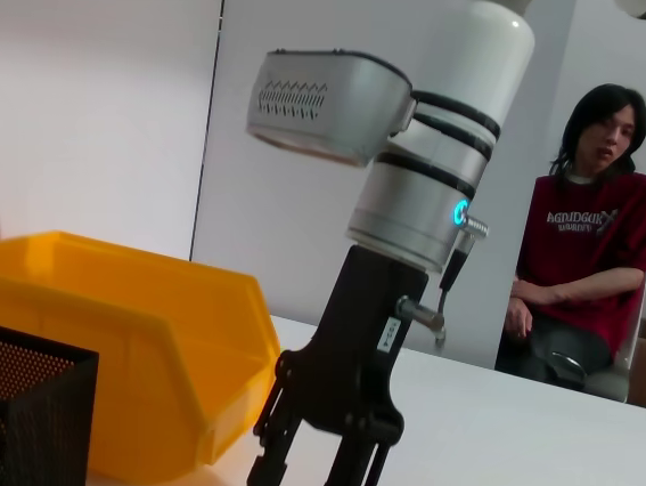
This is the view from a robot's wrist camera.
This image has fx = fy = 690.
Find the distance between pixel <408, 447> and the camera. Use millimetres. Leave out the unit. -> 577
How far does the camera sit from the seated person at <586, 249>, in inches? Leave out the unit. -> 88.0
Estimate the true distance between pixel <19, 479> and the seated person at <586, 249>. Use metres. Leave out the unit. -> 2.148
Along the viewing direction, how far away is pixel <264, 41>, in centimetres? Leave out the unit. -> 83.6
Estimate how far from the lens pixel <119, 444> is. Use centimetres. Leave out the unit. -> 44.9
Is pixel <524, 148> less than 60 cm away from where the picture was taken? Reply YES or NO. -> NO
